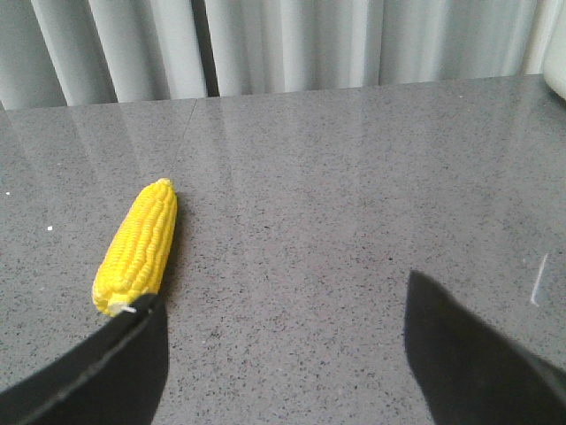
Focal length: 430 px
**Along the gripper's pointing direction, how far is the fingertip plane from the corn at pixel [130, 270] (m)? Roughly is fine.**
0.20 m from the fingertips.

**Does reaching the corn at pixel [130, 270] mean moving the hand left or right?**
Left.

